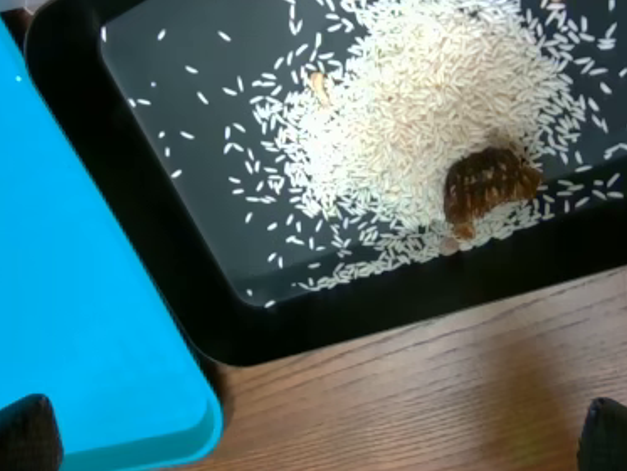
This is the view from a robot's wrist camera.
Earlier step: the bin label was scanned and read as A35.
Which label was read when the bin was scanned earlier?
The bin label was read as A35.
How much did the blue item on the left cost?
The photo can't tell us what the blue item cost.
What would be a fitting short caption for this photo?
Spilled white grains and a brown lump
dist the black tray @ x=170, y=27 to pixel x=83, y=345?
It's about 8.2 inches.
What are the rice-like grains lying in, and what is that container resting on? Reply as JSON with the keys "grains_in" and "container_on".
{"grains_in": "black tray", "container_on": "wooden surface"}
